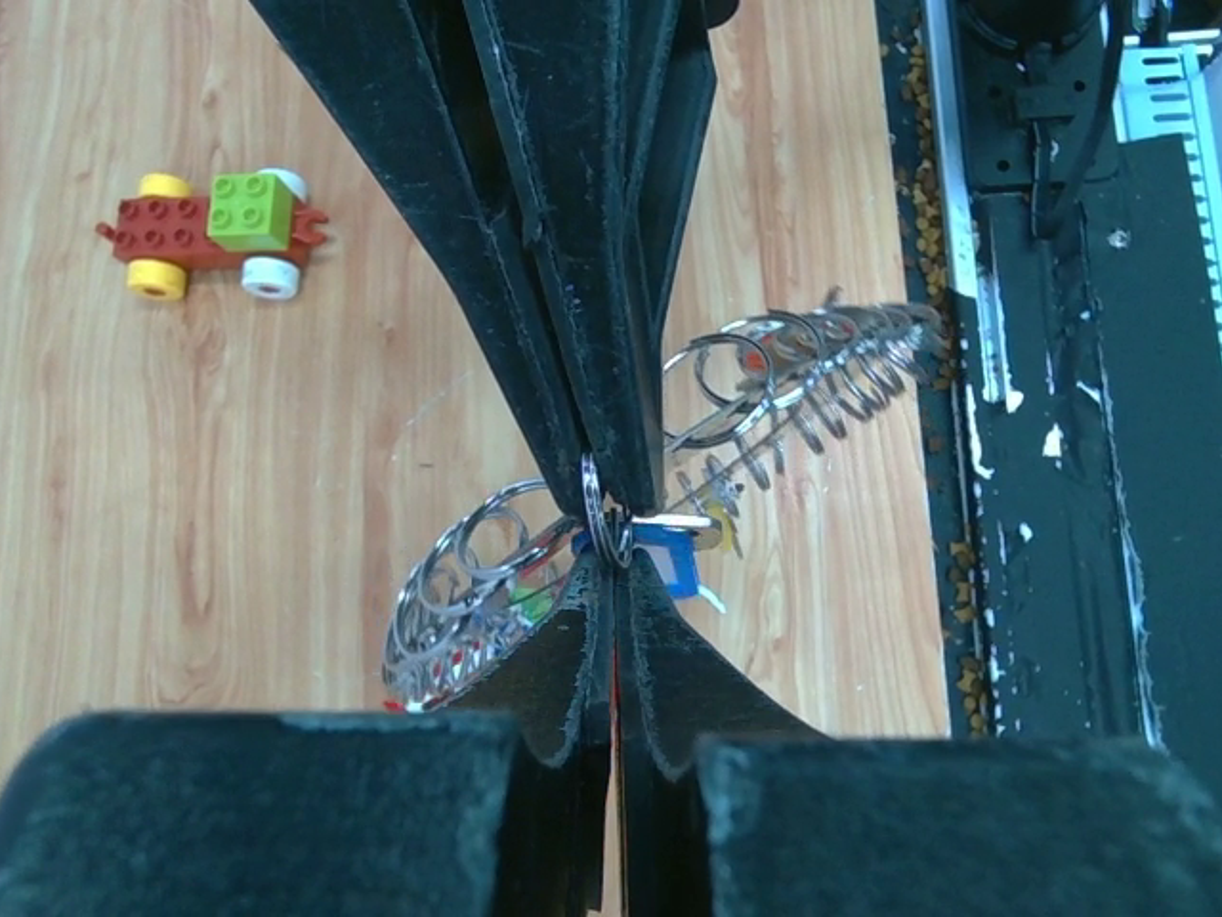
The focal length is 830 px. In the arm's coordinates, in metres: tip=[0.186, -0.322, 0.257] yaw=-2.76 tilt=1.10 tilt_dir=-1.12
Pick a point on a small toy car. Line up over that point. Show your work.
Small toy car: pixel (247, 228)
Going straight down, the gripper lands at: (616, 563)
Gap right in the image ~ -0.209 m
Gap up in the image ~ 0.178 m
Image right, in the arm's axes = (cos(yaw), sin(yaw)) = (cos(-2.76), sin(-2.76)) = (-0.928, -0.372)
Image up, in the arm's axes = (-sin(yaw), cos(yaw)) = (0.372, -0.928)
Move = gap right * image right + gap up * image up = -0.209 * (-0.928, -0.372) + 0.178 * (0.372, -0.928) = (0.260, -0.087) m
Target = tip + move = (0.186, -0.322) + (0.260, -0.087) = (0.446, -0.409) m
Distance to move = sqrt(0.260**2 + (-0.087)**2) = 0.274 m
Already lined up (within 0.02 m)? 0.274 >= 0.02, so no
